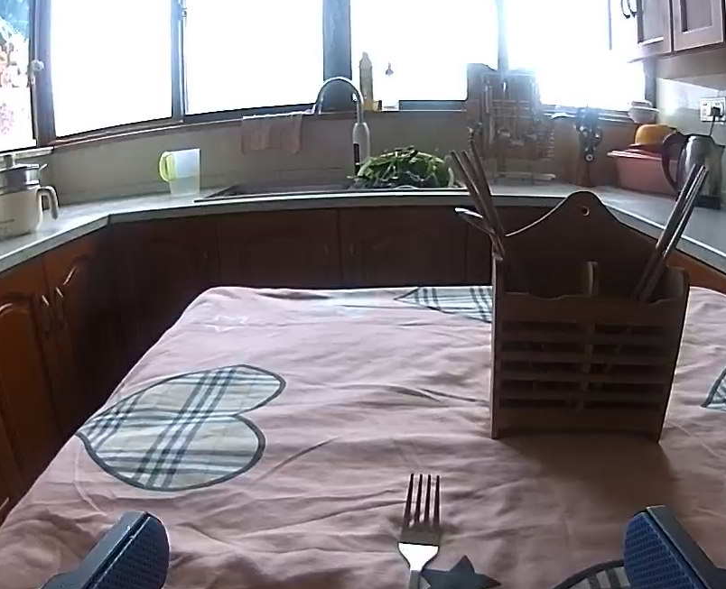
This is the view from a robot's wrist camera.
The pink cloth at pixel 328,446 is how far from the camera, in centimeters? Answer: 39.9
The point at 454,308 is how far from the camera, in centimeters? Answer: 70.8
The point at 630,329 is how far from the camera, in centimeters? Answer: 36.9
The point at 104,364 is how far from the camera, in centimeters? Answer: 152.7
The point at 624,96 is how far from the camera, in centimeters? Answer: 203.1
